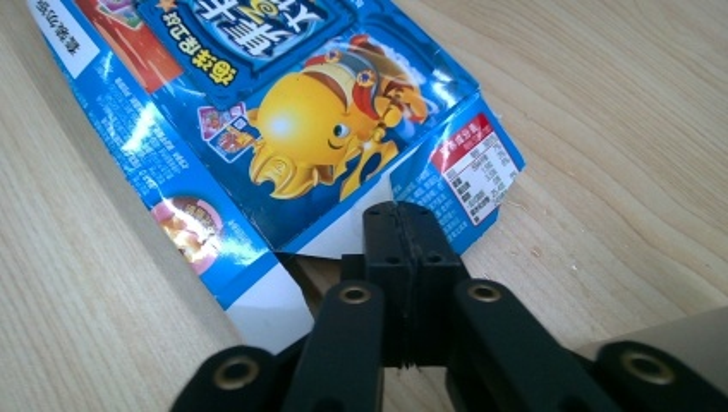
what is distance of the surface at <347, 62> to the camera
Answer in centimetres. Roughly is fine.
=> 13 centimetres
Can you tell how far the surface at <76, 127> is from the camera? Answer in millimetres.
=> 148 millimetres
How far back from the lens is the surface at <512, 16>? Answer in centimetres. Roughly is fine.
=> 19 centimetres
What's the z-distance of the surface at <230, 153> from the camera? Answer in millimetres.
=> 120 millimetres
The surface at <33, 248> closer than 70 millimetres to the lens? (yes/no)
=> No
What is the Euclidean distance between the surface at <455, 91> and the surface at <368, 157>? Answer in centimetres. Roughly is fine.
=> 4 centimetres
